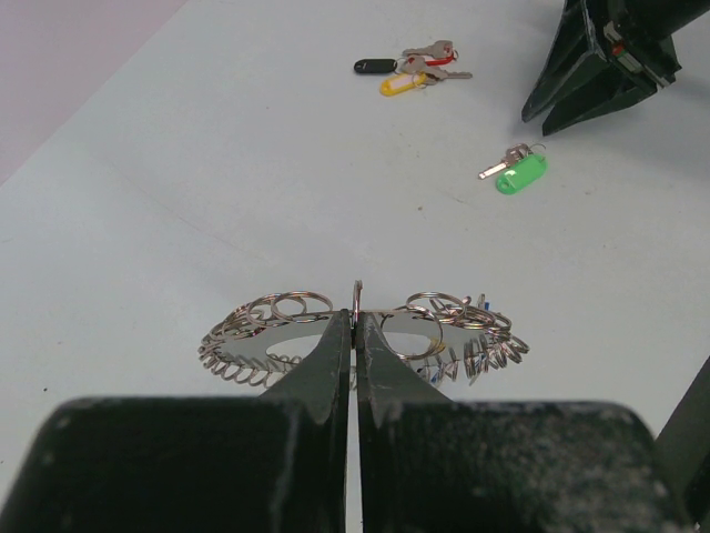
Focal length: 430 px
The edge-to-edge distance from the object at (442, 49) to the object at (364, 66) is 1.2 cm.
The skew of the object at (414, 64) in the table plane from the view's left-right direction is 31 deg.
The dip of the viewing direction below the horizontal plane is 65 deg.
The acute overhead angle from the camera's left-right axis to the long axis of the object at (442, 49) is 10 deg.
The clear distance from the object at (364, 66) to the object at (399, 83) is 0.8 cm.
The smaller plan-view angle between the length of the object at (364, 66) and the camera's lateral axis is 11 deg.
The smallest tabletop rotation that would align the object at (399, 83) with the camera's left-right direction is 14 deg.
